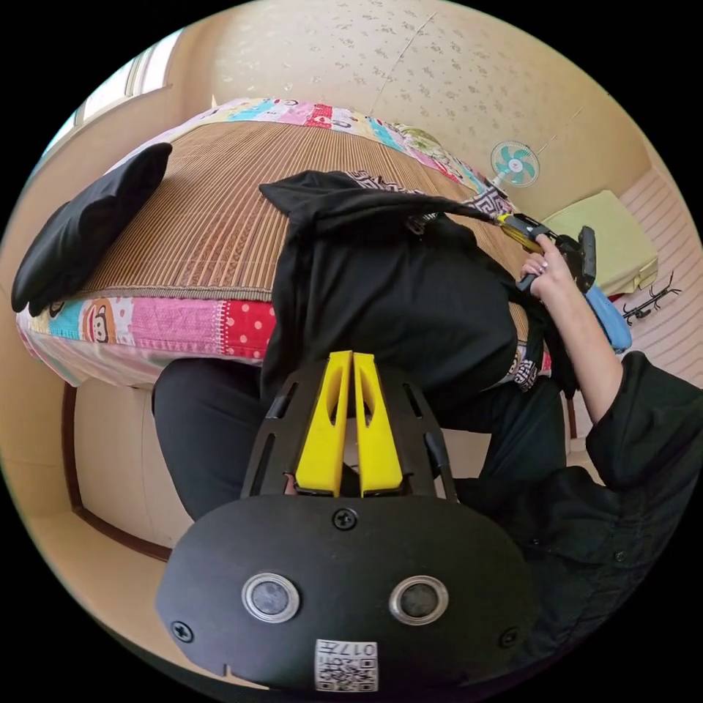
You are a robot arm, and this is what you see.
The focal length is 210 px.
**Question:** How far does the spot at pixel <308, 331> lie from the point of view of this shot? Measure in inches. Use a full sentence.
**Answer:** The range from the camera to the spot at pixel <308, 331> is 8.0 inches.

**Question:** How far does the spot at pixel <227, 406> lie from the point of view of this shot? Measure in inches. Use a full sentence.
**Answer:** The range from the camera to the spot at pixel <227, 406> is 7.0 inches.

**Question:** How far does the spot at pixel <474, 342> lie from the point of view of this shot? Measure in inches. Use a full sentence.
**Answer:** The range from the camera to the spot at pixel <474, 342> is 11.2 inches.

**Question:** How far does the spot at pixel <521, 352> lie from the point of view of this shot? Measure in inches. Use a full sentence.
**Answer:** The range from the camera to the spot at pixel <521, 352> is 14.2 inches.

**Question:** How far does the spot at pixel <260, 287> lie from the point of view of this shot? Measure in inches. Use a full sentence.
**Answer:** The range from the camera to the spot at pixel <260, 287> is 7.7 inches.

